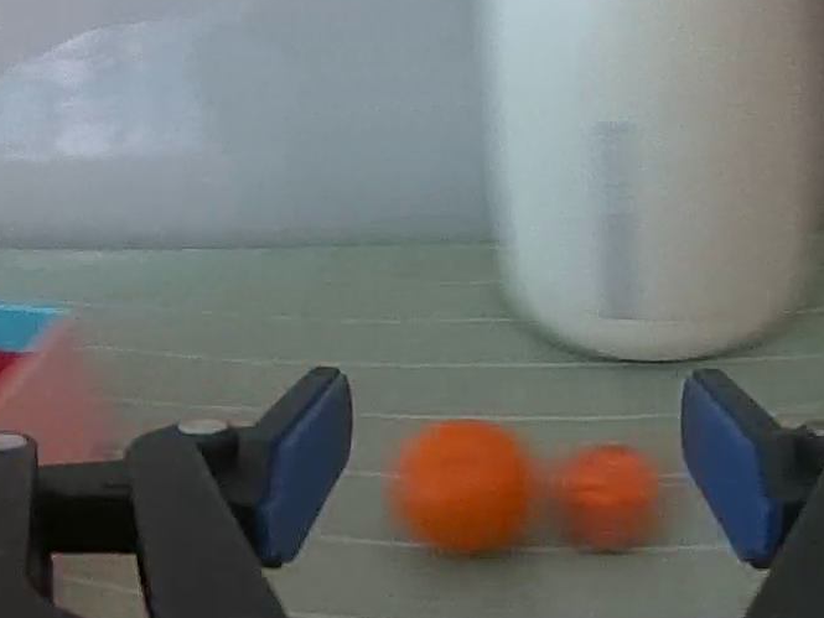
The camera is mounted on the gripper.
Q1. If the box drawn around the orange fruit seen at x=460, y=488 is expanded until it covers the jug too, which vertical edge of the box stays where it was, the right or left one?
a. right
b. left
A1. b.

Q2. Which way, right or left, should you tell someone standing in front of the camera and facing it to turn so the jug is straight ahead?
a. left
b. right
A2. a.

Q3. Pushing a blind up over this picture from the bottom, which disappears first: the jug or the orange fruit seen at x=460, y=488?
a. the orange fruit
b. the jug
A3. a.

